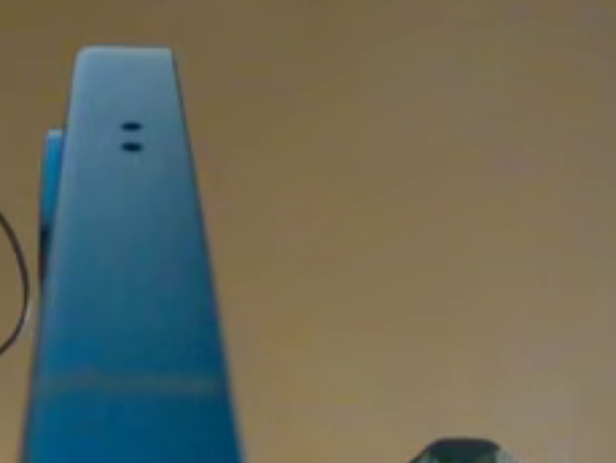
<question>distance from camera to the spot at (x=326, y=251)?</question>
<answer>It's 0.917 m away.</answer>
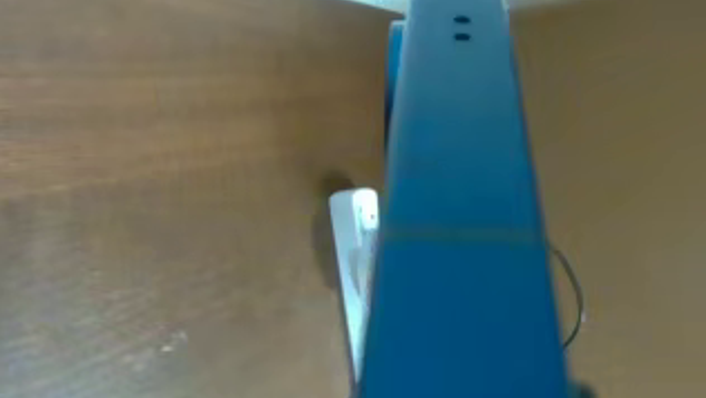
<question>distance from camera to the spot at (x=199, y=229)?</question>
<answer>It's 0.506 m away.</answer>
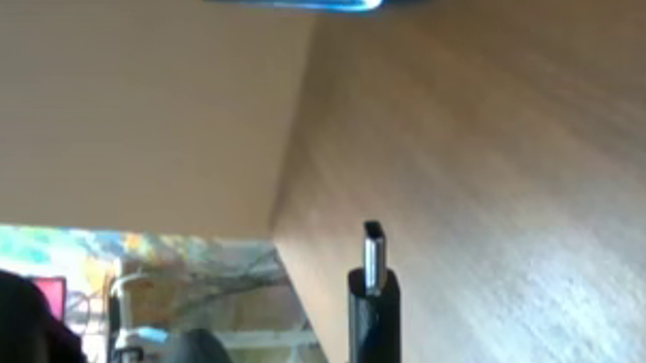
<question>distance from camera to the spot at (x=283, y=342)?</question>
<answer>It's 2.602 m away.</answer>
